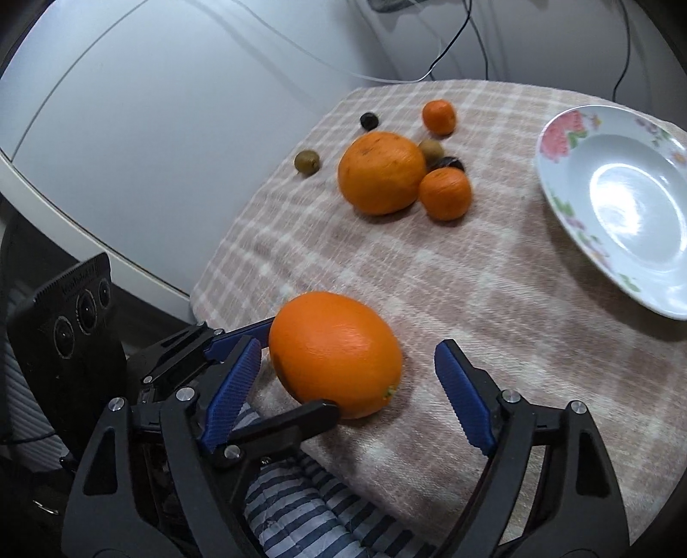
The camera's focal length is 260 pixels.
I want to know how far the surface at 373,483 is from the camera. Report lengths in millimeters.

roughly 115 millimeters

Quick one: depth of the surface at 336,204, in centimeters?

roughly 25.3 centimeters

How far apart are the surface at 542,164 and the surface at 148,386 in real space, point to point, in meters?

roughly 0.277 meters

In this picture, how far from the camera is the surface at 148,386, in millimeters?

roughly 116 millimeters

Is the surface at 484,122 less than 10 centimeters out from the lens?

no

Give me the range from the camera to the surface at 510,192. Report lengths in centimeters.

roughly 16.0 centimeters

